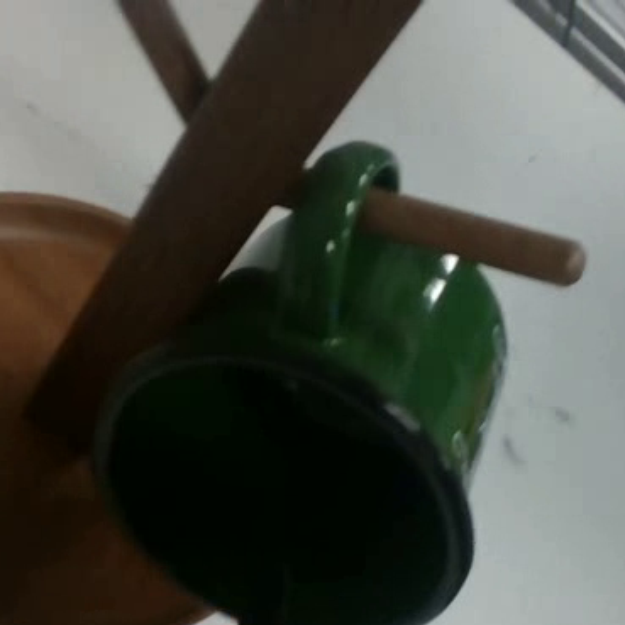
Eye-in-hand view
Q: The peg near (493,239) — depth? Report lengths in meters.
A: around 0.20 m
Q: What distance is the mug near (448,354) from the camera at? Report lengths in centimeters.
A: around 23 cm
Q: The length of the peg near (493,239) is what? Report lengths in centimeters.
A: around 5 cm
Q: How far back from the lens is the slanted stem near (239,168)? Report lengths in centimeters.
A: around 21 cm
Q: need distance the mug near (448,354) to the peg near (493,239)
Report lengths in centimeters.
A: around 4 cm
